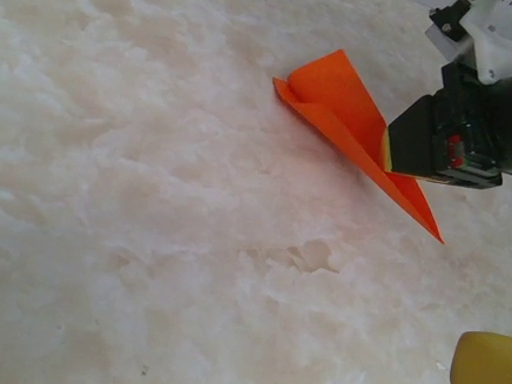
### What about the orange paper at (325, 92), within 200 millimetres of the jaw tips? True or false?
false

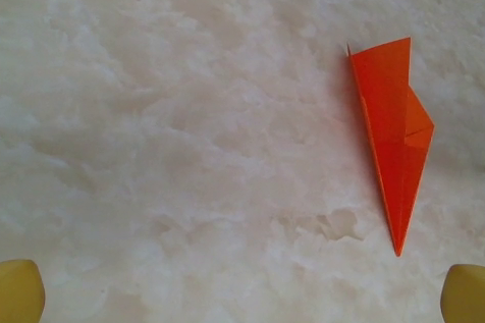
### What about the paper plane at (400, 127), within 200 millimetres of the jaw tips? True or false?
false

